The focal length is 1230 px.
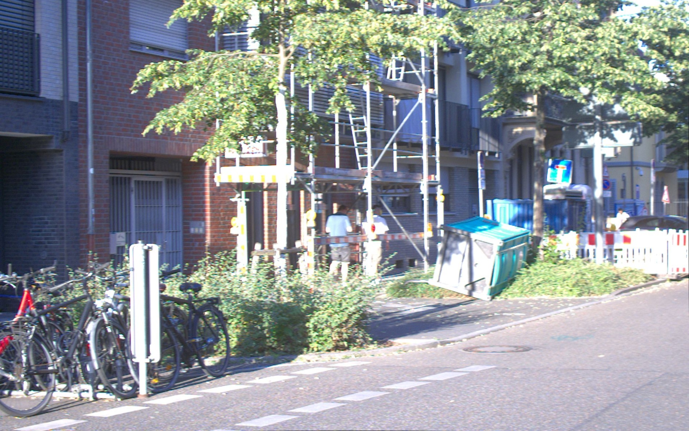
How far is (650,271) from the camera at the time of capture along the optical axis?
90.6 feet

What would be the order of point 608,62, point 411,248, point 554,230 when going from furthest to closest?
point 411,248 > point 554,230 > point 608,62

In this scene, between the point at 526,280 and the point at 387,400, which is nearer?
the point at 387,400

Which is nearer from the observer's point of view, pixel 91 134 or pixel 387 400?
pixel 387 400

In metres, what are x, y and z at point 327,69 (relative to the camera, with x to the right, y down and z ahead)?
(-0.18, -1.72, 14.99)

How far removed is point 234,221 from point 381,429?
15.6 m

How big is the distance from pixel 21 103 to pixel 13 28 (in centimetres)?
114

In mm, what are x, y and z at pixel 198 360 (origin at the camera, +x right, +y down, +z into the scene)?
(-1339, 1379, 11466)

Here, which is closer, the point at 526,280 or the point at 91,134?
the point at 91,134

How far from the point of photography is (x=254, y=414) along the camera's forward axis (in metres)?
9.72

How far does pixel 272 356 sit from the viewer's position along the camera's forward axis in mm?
13355

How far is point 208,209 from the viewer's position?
23.7 m

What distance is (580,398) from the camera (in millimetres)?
9979

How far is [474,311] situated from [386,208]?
278 inches

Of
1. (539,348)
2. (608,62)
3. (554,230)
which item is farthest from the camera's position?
(554,230)

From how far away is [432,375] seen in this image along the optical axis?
11.9m

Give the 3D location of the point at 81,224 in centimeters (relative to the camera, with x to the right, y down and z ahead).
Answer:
(-420, 21, 1982)

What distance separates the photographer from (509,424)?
344 inches

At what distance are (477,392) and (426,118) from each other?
2093cm

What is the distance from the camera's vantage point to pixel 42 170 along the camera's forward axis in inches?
786

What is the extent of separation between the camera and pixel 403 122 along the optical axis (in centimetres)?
3023

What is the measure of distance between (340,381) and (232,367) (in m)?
1.06

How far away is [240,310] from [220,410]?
358 centimetres
